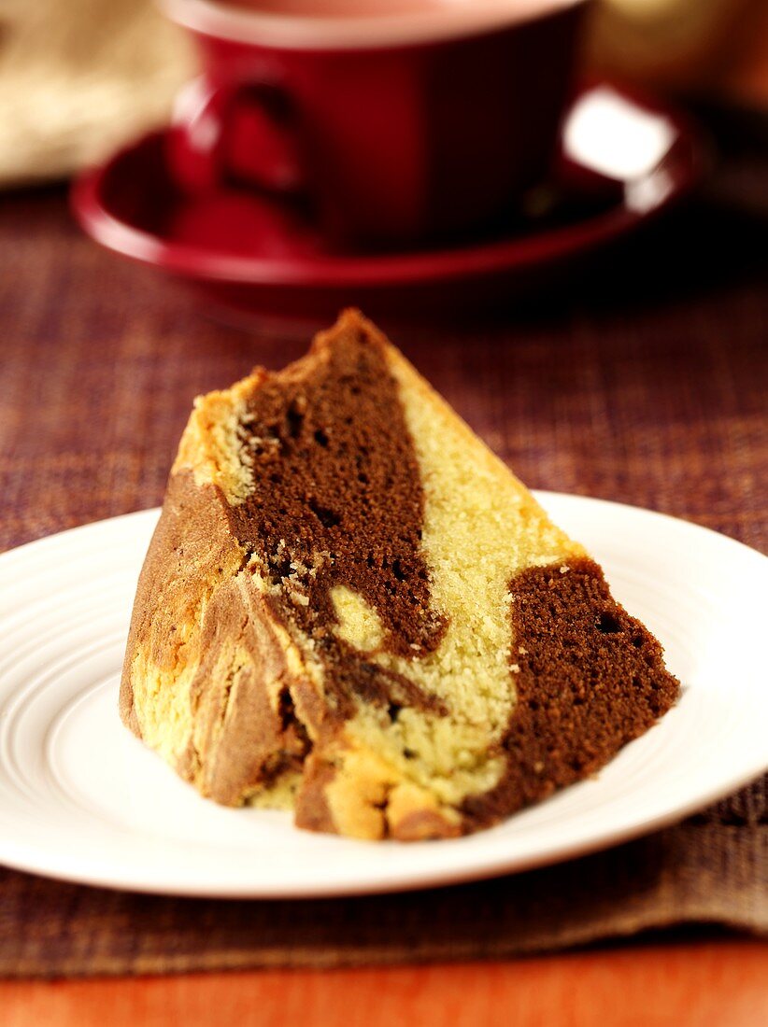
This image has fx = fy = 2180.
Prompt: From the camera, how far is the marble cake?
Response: Roughly 36.4 centimeters from the viewpoint.

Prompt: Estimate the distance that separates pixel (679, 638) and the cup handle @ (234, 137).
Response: Just about 19.6 centimeters.

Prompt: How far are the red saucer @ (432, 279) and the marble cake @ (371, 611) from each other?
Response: Close to 14.6 centimeters.

